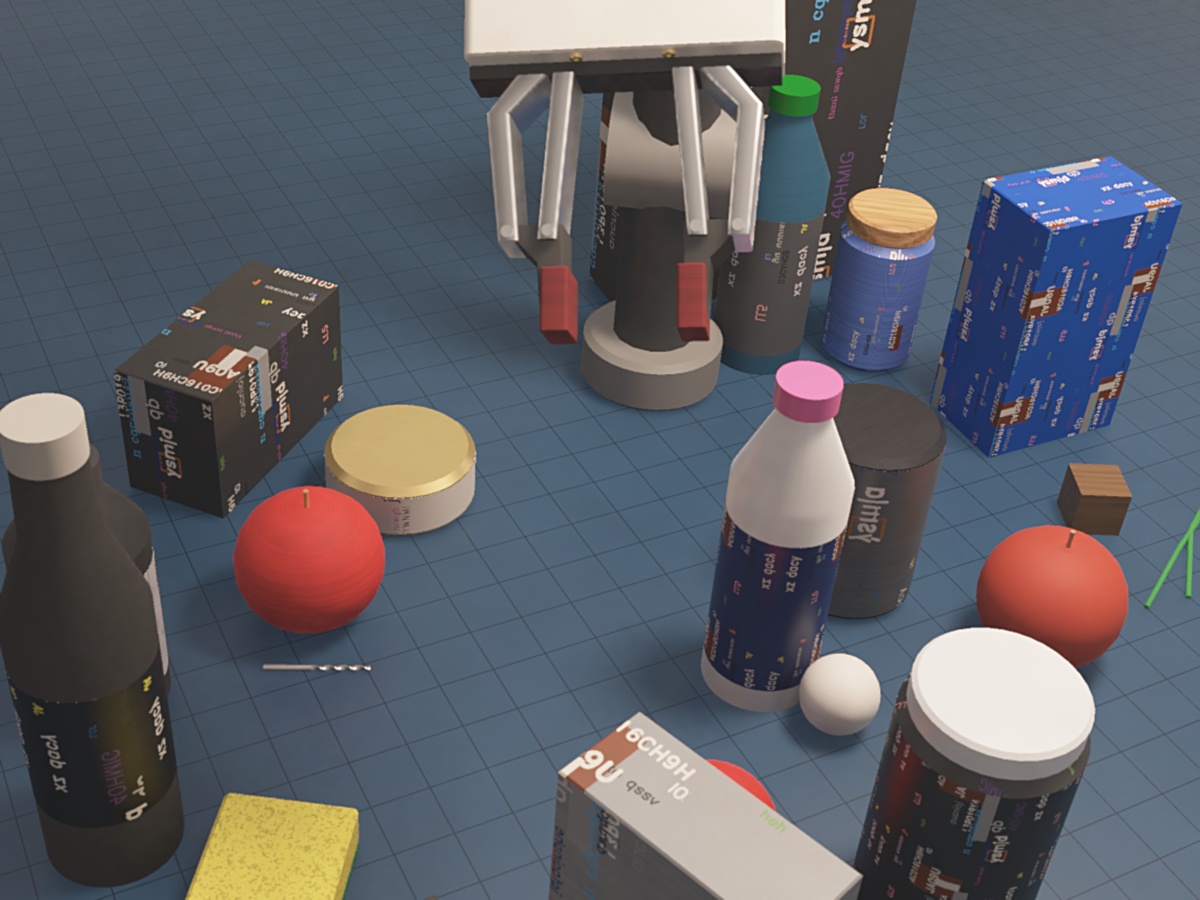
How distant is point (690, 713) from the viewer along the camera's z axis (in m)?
0.787

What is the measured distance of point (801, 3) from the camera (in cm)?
98.9

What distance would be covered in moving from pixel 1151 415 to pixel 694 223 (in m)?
0.572

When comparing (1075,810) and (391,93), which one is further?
(391,93)

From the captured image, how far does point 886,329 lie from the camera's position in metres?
1.017

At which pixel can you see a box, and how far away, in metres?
(1051, 302), 0.914 metres

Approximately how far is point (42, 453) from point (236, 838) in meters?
0.207

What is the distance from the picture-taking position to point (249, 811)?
0.686 meters

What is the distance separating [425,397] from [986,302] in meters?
0.349

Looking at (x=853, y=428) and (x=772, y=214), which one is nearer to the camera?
(x=853, y=428)

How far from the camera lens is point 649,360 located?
0.974m

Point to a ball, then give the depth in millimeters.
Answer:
(839, 694), 757 millimeters

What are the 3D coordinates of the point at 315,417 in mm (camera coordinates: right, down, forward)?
(-173, -20, 951)

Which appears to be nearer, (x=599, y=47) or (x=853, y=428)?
(x=599, y=47)

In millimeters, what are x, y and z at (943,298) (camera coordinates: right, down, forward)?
(247, -109, 1126)

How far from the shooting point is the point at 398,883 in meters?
0.693

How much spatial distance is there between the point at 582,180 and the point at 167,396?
48.3 cm

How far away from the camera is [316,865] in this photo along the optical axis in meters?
0.666

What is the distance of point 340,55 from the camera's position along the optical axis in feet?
4.557
